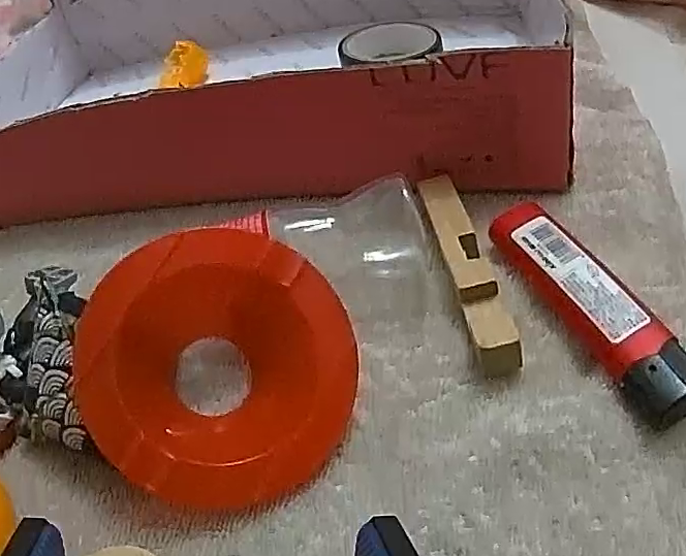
The spot at pixel (41, 252) sits 24 centimetres from the camera.
From where the picture was taken, the spot at pixel (167, 42) is about 36 centimetres away.
Along the camera's viewing axis, the spot at pixel (422, 32) is 28 centimetres out.
In this photo, of the spot at pixel (226, 42) and the spot at pixel (577, 328), the one closer to the camera is the spot at pixel (577, 328).
Looking through the camera, the spot at pixel (518, 364) is about 16 centimetres away.
Between the spot at pixel (422, 32) and the spot at pixel (518, 364), the distance is 18 centimetres.
The distance from the camera to the spot at pixel (479, 476) is 14 centimetres.
